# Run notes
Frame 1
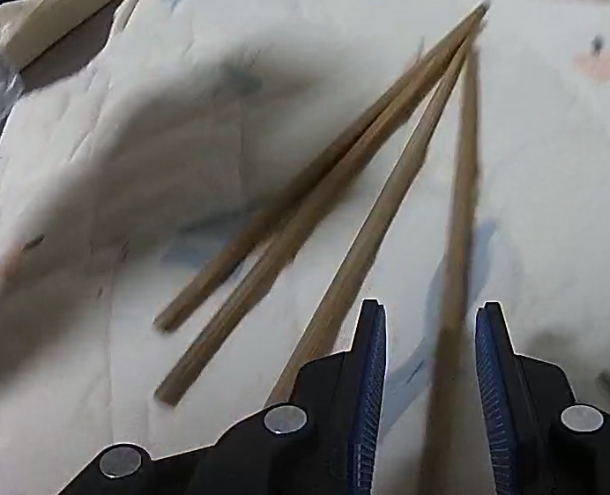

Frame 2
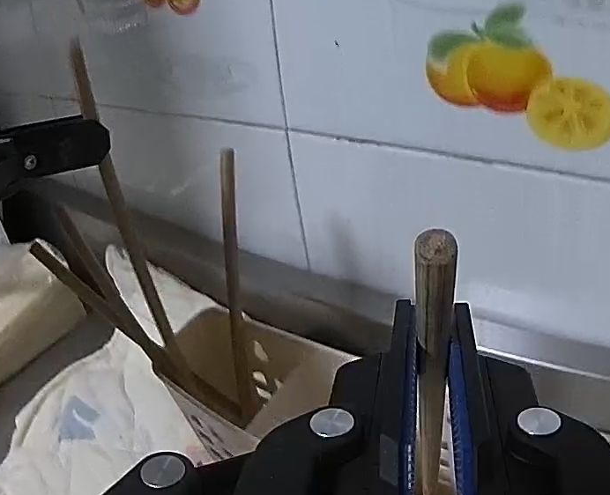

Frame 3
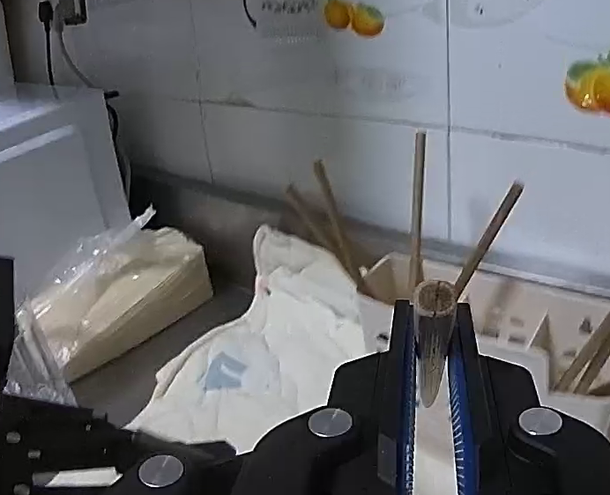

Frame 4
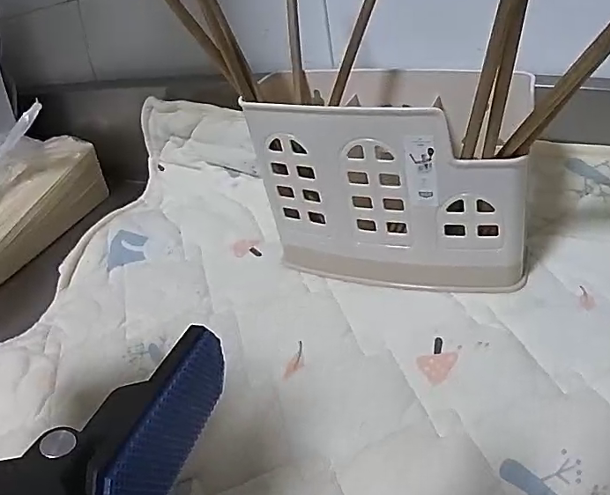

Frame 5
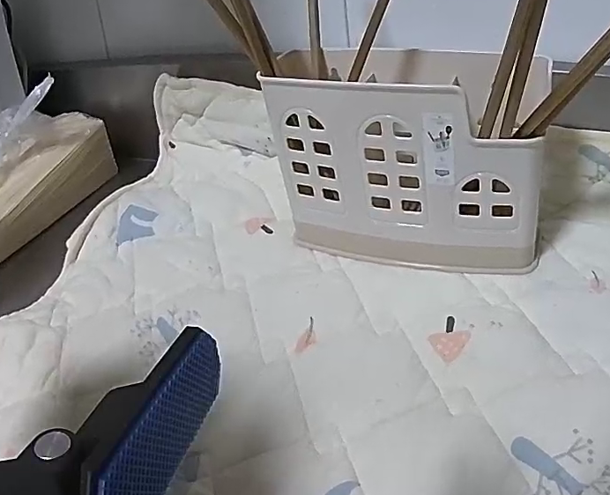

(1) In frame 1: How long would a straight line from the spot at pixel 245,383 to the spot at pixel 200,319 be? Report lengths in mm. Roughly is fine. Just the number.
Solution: 33
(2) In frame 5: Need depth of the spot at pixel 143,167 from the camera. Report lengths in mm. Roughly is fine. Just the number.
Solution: 621
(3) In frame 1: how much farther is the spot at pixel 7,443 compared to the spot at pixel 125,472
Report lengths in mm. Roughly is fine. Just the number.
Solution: 109
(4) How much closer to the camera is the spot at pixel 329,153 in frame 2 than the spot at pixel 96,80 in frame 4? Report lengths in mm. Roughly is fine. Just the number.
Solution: 292
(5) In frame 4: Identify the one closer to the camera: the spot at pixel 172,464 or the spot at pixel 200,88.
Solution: spot at pixel 172,464
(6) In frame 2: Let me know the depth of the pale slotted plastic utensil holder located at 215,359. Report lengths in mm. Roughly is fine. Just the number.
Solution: 326
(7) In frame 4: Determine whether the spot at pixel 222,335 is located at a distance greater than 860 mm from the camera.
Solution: no
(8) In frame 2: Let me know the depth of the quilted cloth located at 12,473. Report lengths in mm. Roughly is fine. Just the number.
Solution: 394
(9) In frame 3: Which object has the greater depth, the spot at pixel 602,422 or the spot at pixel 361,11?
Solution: spot at pixel 361,11
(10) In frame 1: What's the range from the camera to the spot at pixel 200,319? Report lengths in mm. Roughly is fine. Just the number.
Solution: 192
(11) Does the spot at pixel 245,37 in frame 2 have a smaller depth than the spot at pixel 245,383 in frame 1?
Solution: no
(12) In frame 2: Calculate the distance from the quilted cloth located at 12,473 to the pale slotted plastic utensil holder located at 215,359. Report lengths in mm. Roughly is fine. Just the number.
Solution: 253
